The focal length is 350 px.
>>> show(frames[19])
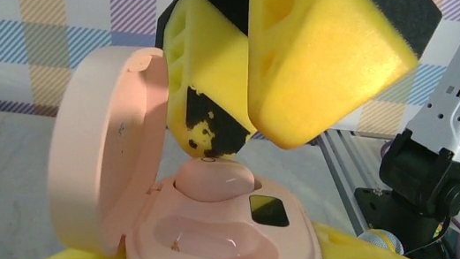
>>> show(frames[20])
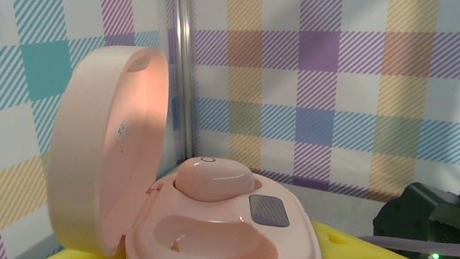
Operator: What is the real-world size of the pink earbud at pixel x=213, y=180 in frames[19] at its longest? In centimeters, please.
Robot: Roughly 2.1 cm.
